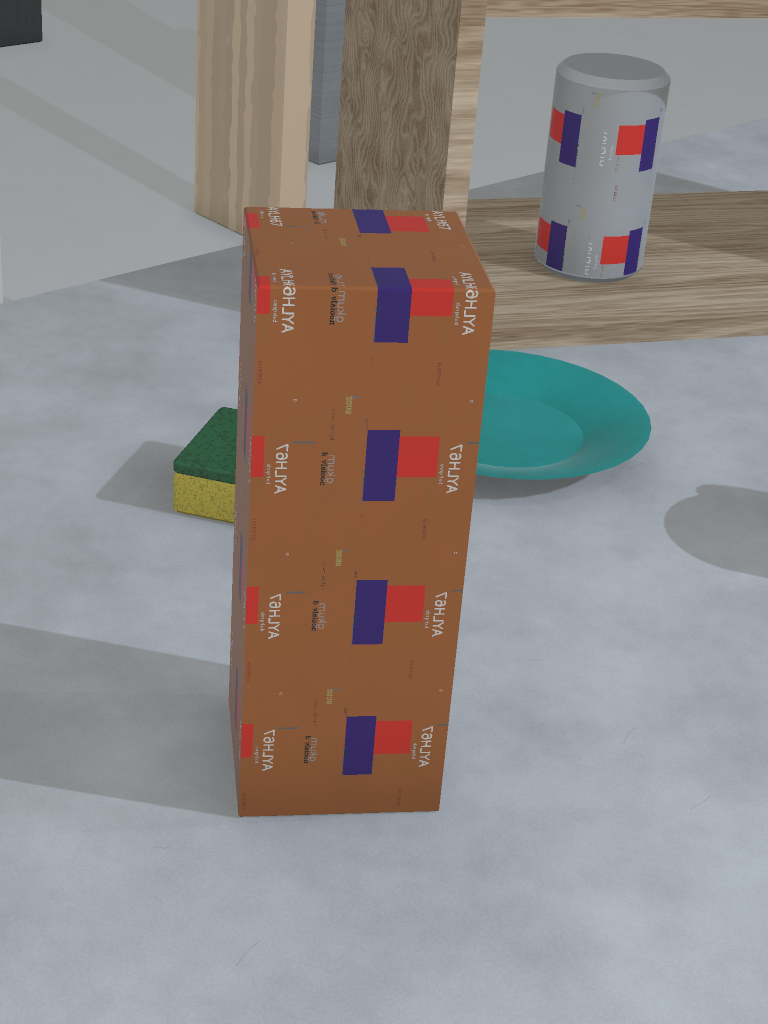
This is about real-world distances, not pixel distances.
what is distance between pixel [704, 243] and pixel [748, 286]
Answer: 7.2 cm
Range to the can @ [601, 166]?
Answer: 97.6 cm
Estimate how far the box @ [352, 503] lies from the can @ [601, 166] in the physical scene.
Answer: 50.6 cm
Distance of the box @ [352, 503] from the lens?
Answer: 53.0 cm
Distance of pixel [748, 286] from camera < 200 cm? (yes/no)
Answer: yes
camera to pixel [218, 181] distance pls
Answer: 292.2 cm
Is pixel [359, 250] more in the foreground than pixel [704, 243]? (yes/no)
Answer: yes
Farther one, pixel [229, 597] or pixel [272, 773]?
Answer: pixel [229, 597]
